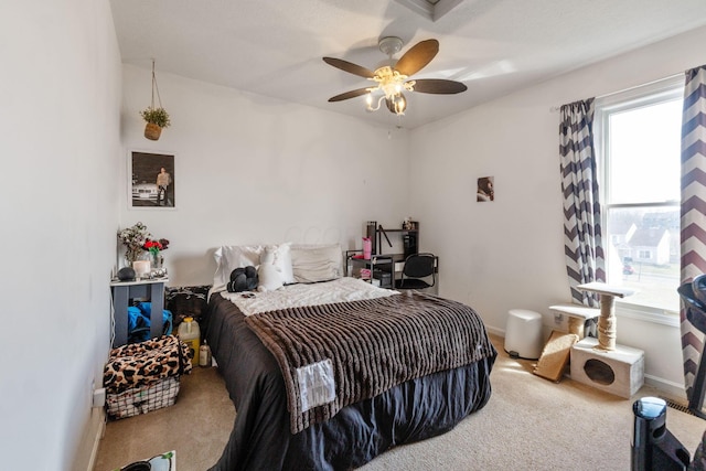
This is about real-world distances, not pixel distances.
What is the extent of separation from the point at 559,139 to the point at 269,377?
10.7 ft

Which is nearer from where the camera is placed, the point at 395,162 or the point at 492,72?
the point at 492,72

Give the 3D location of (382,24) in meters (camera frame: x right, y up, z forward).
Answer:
(0.21, 1.51, 2.20)

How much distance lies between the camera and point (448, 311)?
7.04 feet

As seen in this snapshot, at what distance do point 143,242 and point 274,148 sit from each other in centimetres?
167

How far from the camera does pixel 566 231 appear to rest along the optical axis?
9.62 feet

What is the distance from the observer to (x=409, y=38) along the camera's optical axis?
2.37m

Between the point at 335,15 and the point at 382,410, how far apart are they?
2.55m

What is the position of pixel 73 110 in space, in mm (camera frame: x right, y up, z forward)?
(-1130, 504, 1243)

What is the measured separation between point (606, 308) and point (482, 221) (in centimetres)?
153

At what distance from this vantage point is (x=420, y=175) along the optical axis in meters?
4.57

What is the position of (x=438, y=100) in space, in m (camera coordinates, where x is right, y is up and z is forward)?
(1.01, 1.59, 3.62)

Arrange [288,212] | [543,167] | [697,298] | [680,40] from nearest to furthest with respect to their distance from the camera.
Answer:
[697,298], [680,40], [543,167], [288,212]

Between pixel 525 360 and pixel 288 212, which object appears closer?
pixel 525 360

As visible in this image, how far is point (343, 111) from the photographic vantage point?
159 inches

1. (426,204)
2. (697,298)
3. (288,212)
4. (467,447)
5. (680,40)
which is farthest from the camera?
(426,204)

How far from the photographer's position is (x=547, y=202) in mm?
3111

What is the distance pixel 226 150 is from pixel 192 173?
437 mm

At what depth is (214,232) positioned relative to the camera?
3.27m

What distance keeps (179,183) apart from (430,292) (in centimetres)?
340

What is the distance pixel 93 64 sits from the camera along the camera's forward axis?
1593 millimetres

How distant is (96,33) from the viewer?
1.69 meters
